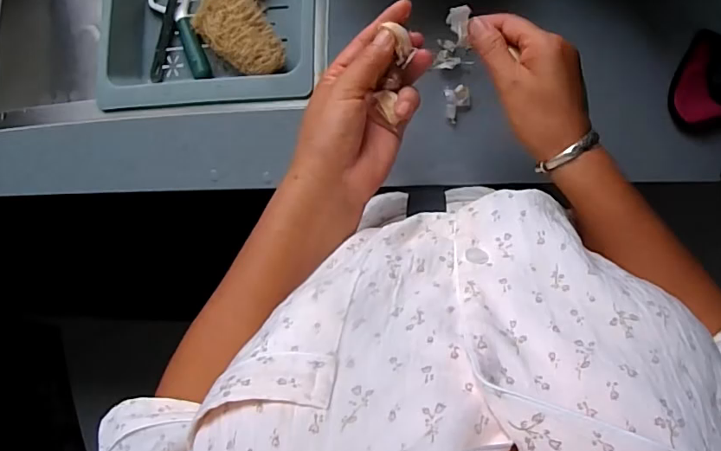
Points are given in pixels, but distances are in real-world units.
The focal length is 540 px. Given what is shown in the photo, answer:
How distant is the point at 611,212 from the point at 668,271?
0.192 feet

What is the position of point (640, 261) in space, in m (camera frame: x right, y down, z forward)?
(0.188, 0.026, 0.326)

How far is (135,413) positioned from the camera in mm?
305

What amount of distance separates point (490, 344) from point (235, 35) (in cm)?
44.8

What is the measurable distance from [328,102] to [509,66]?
0.13 m

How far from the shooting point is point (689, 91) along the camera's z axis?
1.585 feet

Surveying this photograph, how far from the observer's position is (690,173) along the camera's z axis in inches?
19.70

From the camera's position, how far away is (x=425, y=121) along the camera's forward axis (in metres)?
0.52

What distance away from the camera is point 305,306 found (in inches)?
10.23

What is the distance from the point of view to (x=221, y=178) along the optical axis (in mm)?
531

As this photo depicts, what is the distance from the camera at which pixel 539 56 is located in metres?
0.34

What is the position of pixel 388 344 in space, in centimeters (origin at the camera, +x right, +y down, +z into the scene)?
(1.2, 5.3, 23.3)

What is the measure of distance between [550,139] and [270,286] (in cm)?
21.5

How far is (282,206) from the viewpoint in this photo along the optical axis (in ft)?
1.18

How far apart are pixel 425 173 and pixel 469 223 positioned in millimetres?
231

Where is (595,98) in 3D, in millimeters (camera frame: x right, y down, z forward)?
(238, -130, 497)

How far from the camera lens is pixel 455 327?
0.777 feet
